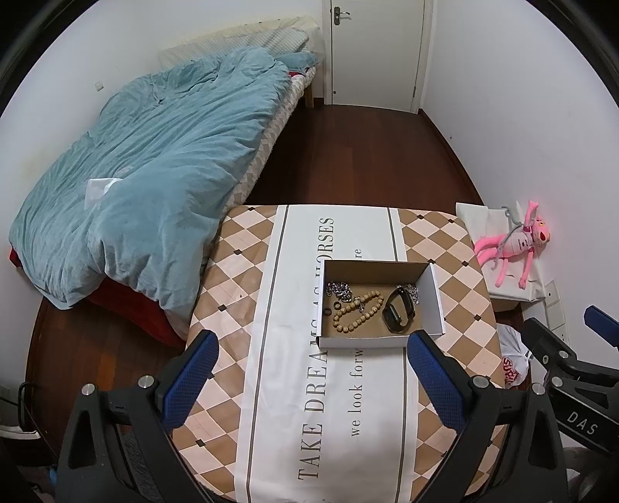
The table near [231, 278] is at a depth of 41.9 centimetres.
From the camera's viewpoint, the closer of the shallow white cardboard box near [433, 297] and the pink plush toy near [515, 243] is the shallow white cardboard box.
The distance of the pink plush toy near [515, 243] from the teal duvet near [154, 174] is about 111.1 centimetres.
